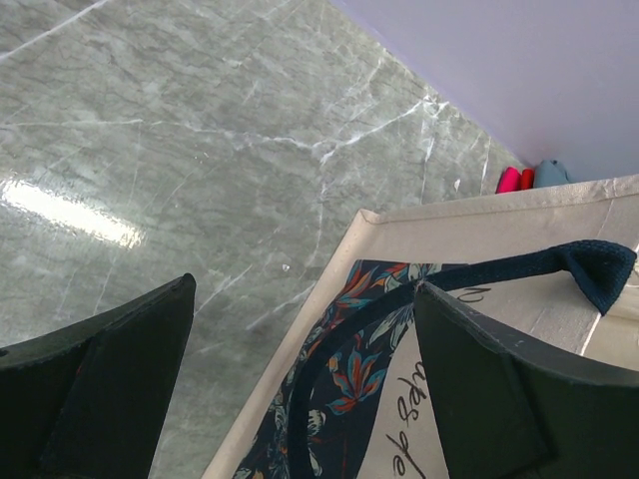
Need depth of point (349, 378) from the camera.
Point (349, 378) lies at roughly 258 millimetres from the camera.
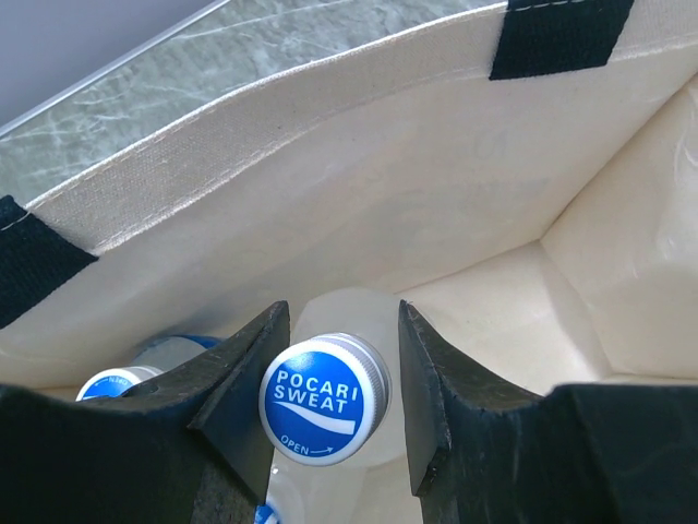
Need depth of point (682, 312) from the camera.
Point (682, 312) lies at roughly 204 millimetres from the camera.
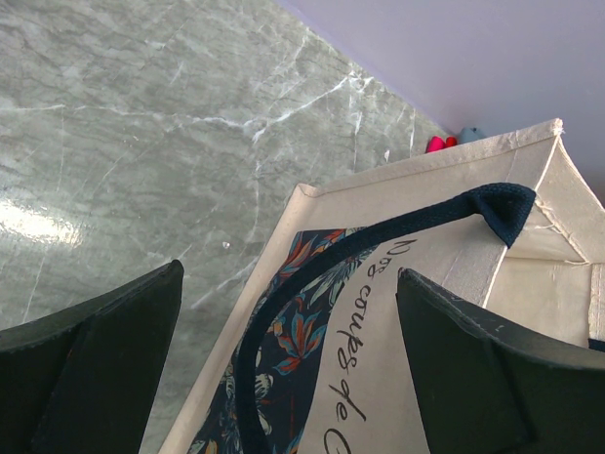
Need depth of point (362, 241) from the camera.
Point (362, 241) lies at roughly 223 millimetres from the camera.
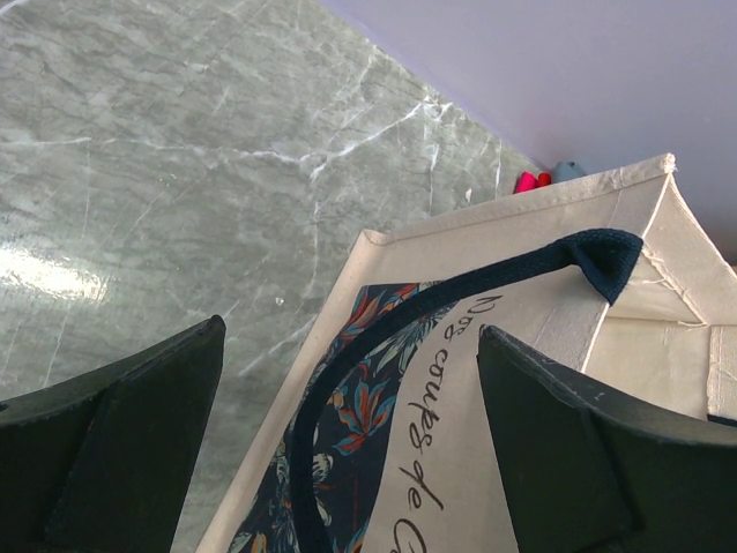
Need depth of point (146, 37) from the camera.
Point (146, 37) lies at roughly 328 millimetres from the camera.
